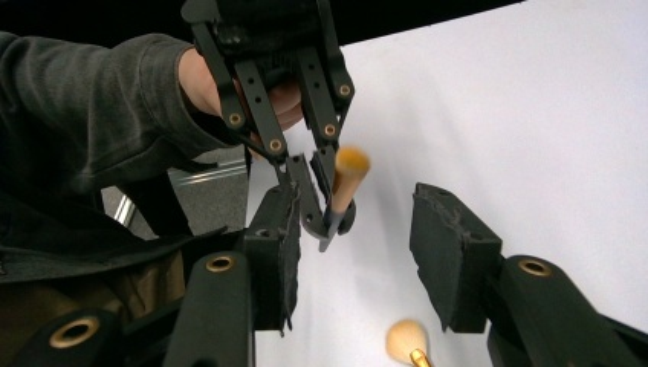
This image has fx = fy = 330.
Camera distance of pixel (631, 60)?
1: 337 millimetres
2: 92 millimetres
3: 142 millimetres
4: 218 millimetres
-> 1: 337 millimetres
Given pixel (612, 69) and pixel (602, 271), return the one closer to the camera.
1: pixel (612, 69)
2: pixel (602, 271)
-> 2: pixel (602, 271)
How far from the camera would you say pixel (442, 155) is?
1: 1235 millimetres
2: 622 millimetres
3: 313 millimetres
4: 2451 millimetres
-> 3: 313 millimetres
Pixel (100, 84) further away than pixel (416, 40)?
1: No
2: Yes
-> 1: No
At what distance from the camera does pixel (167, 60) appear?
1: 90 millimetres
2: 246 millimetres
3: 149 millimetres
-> 2: 246 millimetres
